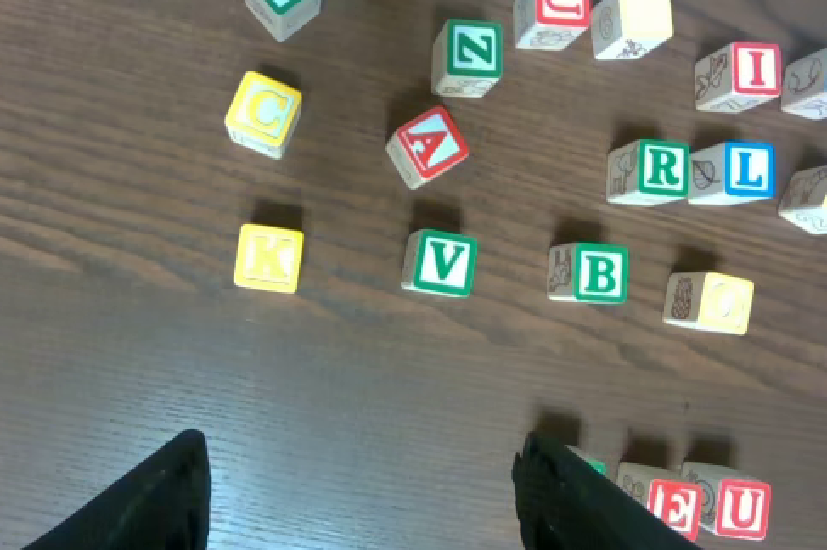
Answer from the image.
Q: If the photo is rotated 90 degrees clockwise, which ends up farther right: the red-lettered cube at pixel (428, 150) or the yellow cube at pixel (270, 245)?
A: The red-lettered cube
Q: If you stood behind the camera looking the way it points, which hand would be on the side of the yellow cube at pixel (270, 245): left or right?
A: Left
Q: Which of the yellow cube at pixel (270, 245) or the red-lettered cube at pixel (428, 150) has the larger y coordinate if y increases upward in the image?
A: The red-lettered cube
Q: If the red-lettered cube at pixel (428, 150) is dragged toward the yellow cube at pixel (270, 245), which side of the red-lettered cube at pixel (428, 150) leads, left or right?
A: Left
